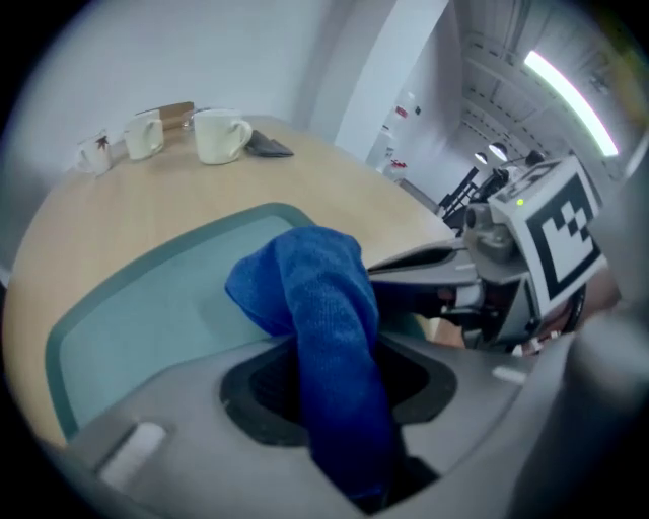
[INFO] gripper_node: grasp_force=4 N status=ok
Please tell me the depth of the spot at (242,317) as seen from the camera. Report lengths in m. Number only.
0.105
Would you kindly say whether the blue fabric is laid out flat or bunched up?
The blue fabric is bunched up and draped.
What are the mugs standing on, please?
A light wooden table.
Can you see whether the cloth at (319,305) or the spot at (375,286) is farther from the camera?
spot at (375,286)
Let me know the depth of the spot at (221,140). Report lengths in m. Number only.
0.180
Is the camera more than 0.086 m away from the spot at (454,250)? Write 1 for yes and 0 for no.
1
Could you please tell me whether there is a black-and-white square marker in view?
Yes, there is.
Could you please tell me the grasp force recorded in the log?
4 N
